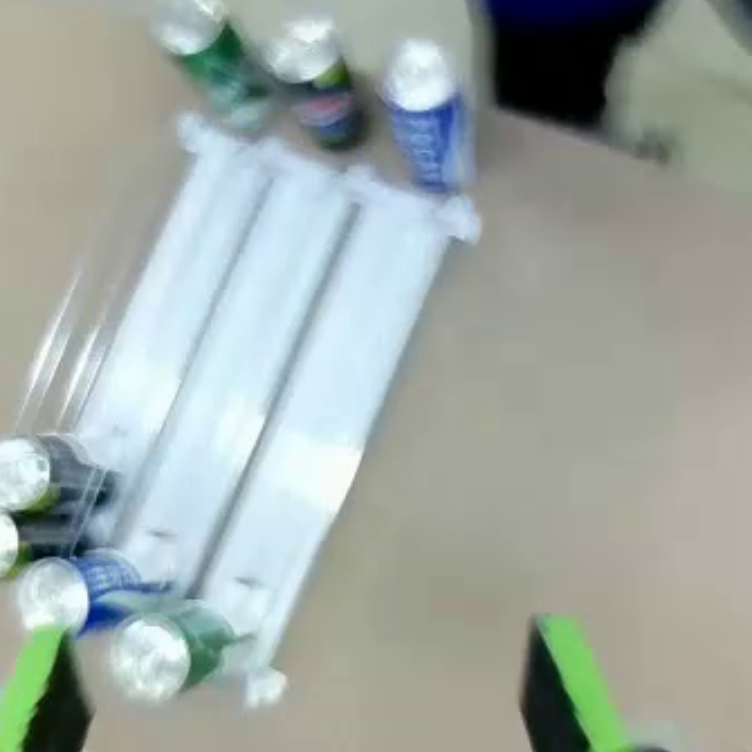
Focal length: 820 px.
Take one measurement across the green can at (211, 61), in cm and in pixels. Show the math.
Actual span ≈ 4.3 cm
Opposite edges: (190, 76), (241, 42)
Span in pixels = √((241 − 190)² + (76 − 42)²) = 61 px
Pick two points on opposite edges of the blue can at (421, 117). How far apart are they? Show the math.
Actual span ≈ 4.7 cm
Opposite edges: (393, 126), (464, 105)
Span in pixels = √((464 − 393)² + (126 − 105)²) = 74 px
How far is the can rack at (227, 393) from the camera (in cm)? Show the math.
Actual span ≈ 32.8 cm
Opposite edges: (139, 568), (314, 159)
Span in pixels = √((314 − 139)² + (568 − 159)²) = 445 px
Distance = focal length × actual span / span in pixels = 820 × 32.8 / 445 = 60.4 cm
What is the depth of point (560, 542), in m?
0.530
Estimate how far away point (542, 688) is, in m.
0.121
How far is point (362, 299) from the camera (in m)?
0.588
